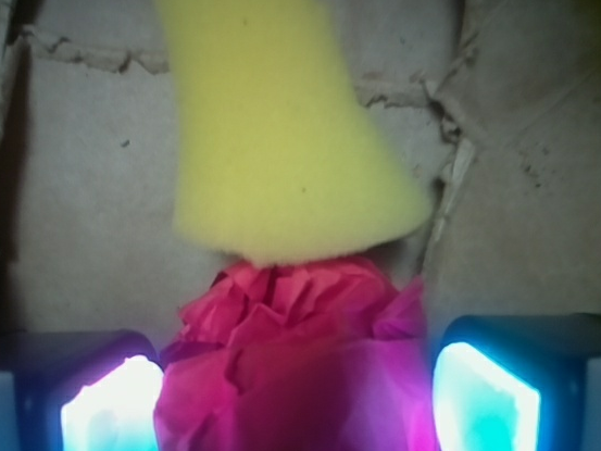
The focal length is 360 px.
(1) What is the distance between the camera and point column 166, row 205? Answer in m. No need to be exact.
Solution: Looks like 0.08 m.
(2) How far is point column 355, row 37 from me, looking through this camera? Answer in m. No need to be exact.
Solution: Roughly 0.08 m.
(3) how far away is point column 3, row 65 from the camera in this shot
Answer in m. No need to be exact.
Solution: I'd estimate 0.07 m.
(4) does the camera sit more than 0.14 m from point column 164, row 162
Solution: no
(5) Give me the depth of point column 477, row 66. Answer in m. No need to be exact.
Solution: Roughly 0.08 m.
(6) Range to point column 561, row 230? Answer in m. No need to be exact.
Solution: 0.08 m.
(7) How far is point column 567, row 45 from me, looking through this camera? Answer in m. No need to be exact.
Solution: 0.08 m or so.
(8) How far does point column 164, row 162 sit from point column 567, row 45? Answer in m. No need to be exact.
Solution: About 0.09 m.
